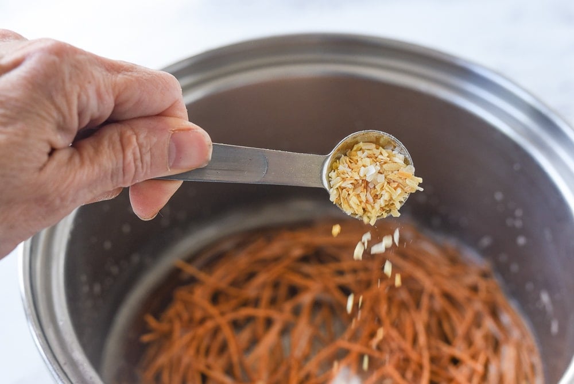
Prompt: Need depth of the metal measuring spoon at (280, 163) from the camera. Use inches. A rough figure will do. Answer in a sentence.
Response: Seen from the camera, the metal measuring spoon at (280, 163) lies at a depth of 10 inches.

